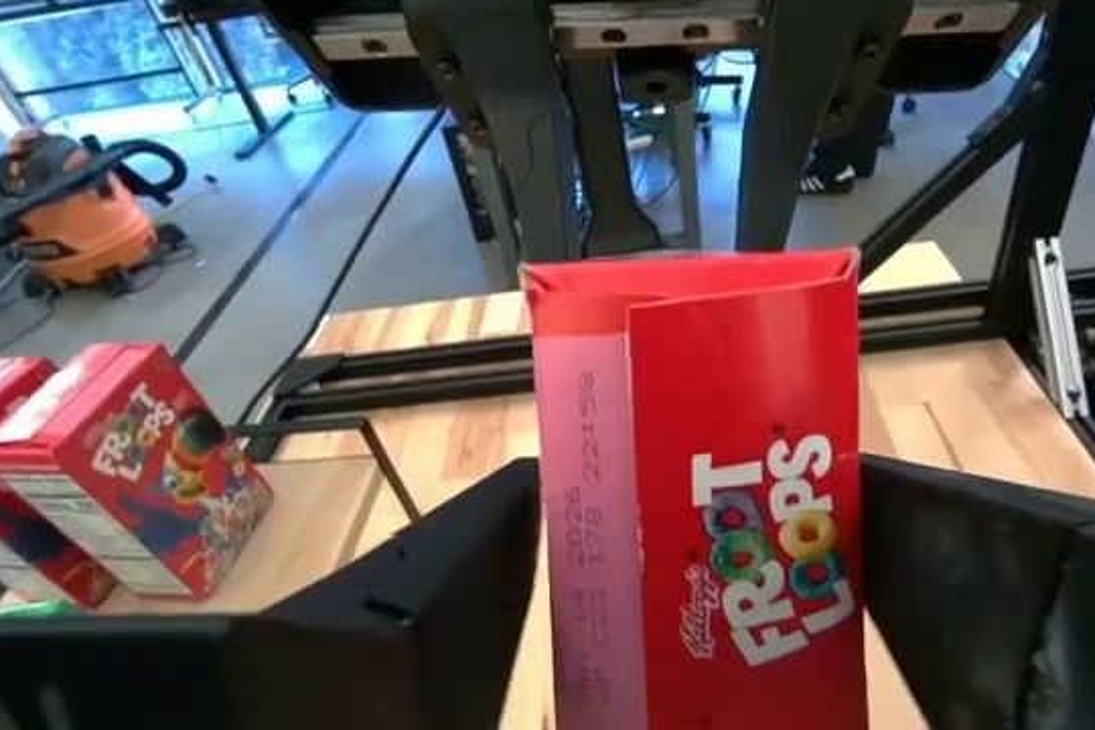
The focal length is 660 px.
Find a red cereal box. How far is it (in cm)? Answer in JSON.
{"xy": [698, 347], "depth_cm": 7.8}
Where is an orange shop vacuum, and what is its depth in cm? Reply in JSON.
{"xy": [61, 191], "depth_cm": 267.0}
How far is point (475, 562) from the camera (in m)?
0.073
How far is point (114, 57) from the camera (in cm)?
389.7
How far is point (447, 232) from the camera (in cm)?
285.6
